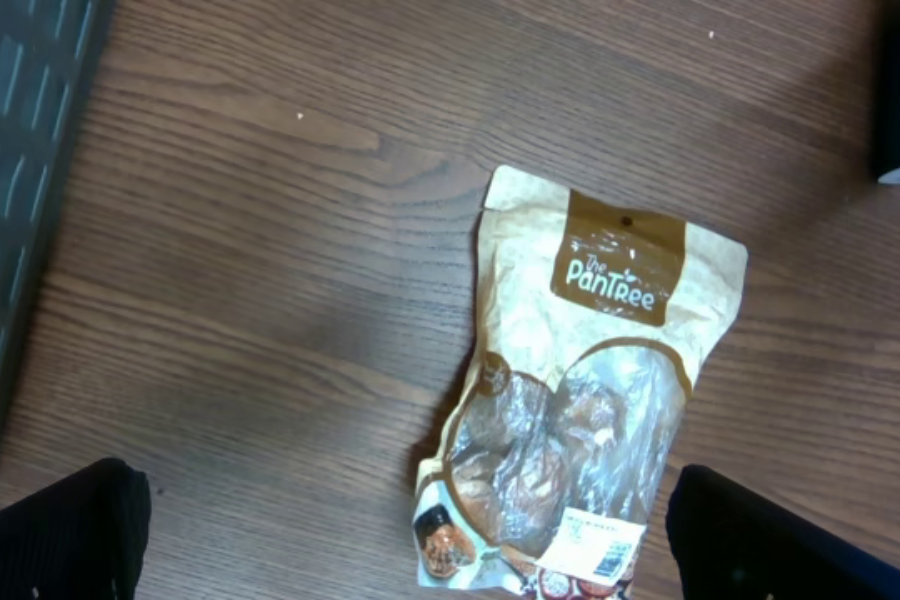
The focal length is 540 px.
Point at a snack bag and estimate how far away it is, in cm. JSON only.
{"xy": [612, 282], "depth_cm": 28.9}
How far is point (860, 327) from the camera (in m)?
0.329
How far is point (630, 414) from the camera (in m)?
0.286
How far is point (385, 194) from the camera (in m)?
0.295
